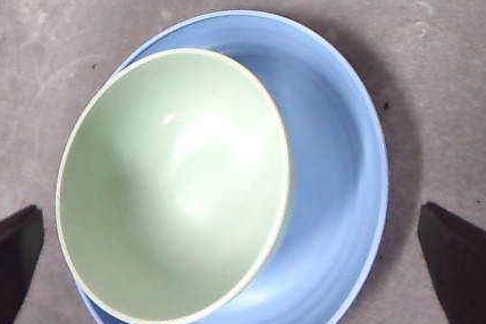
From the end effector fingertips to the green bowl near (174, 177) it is 7 inches.
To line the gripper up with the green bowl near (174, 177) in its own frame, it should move 1 inch left and 3 inches down.
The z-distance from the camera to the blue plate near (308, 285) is 10 inches.
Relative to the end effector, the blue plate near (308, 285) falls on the right.
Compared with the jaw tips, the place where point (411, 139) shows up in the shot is higher.
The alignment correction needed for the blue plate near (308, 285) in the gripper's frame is 2 inches right and 4 inches down.
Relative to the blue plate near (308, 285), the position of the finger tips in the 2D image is higher.
